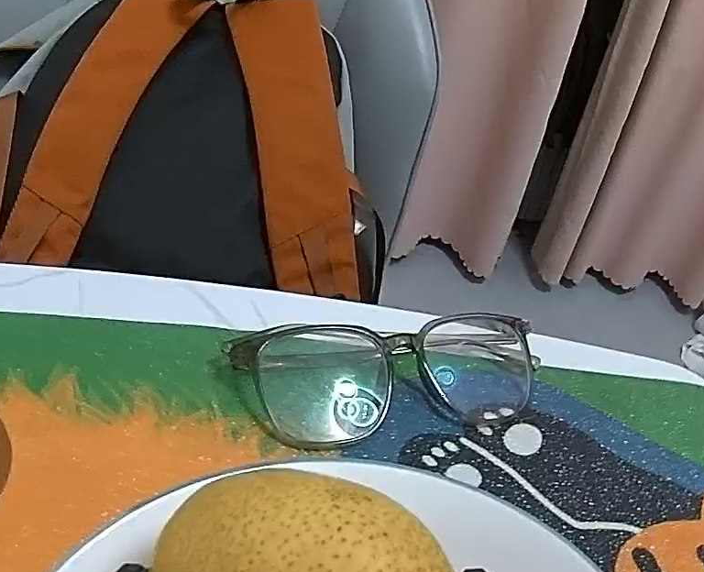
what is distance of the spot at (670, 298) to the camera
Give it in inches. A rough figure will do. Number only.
69

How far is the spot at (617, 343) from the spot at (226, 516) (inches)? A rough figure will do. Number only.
63

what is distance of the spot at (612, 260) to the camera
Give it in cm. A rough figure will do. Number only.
166

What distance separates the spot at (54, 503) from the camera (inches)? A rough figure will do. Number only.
9

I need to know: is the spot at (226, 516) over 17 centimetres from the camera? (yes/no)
no

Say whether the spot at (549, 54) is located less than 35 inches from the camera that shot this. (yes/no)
no

